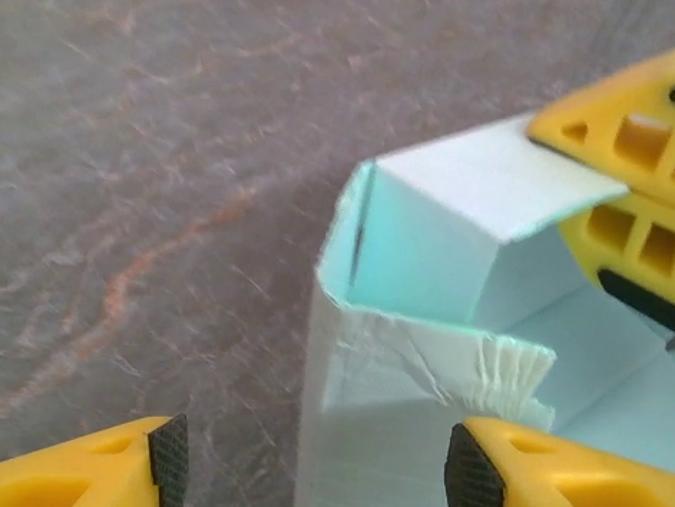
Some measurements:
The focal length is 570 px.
Prompt: Which of the surface at column 551, row 314 and the paper box at column 413, row 255 is the camera farther from? Return JSON.
Response: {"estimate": "surface at column 551, row 314"}

Prompt: quick q: the surface at column 638, row 497 farther from cam than the surface at column 144, row 387? Return JSON.
Response: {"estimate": false}

Prompt: Which is nearer to the camera, would you say: the surface at column 49, row 126 or the surface at column 585, row 418? Return JSON.
Response: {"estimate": "surface at column 585, row 418"}

Prompt: Along the viewing direction, how far away is the surface at column 635, row 440, in millimetres? Roughly is fine. Return JSON.
Response: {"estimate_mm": 211}

Prompt: The paper box at column 413, row 255 from the surface at column 49, row 126, distance, in millimetres? Roughly is fine. Return JSON.
Response: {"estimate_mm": 210}

Prompt: Camera-to-surface at column 207, row 434 range, in millimetres? Roughly is fine. Return JSON.
Response: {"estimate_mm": 179}

Prompt: Measure the straight-line distance from the surface at column 635, row 440 to the surface at column 638, row 497. Answer in millimetres. Roughly is fine. Return JSON.
Response: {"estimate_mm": 164}

